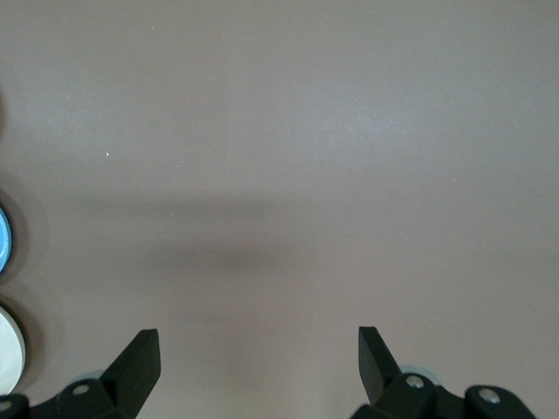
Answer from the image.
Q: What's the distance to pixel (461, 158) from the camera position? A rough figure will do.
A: approximately 0.53 m
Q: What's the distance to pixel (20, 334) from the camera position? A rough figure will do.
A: approximately 0.59 m
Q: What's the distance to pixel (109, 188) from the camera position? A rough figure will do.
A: approximately 0.57 m
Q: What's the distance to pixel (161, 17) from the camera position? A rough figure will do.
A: approximately 0.52 m
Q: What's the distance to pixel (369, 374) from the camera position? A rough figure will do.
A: approximately 0.13 m
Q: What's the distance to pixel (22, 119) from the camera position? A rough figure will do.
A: approximately 0.56 m
